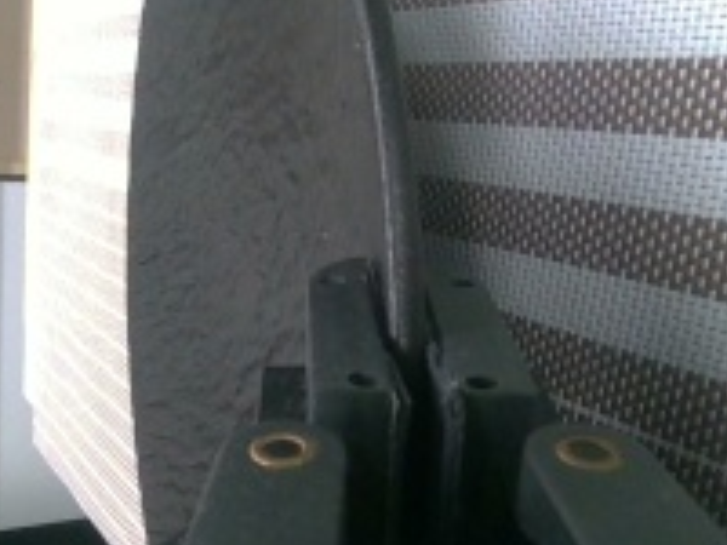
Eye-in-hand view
What's the distance from my viewpoint to the surface at 594,49?
The surface at 594,49 is at a depth of 5.2 inches.

So how far away from us is the surface at 85,368 in this picture?
The surface at 85,368 is at a depth of 13.7 inches.

In this image, is the surface at 401,223 over 9 inches away from the camera?
no

is the surface at 190,147 more distant from the lens than the surface at 605,92
yes

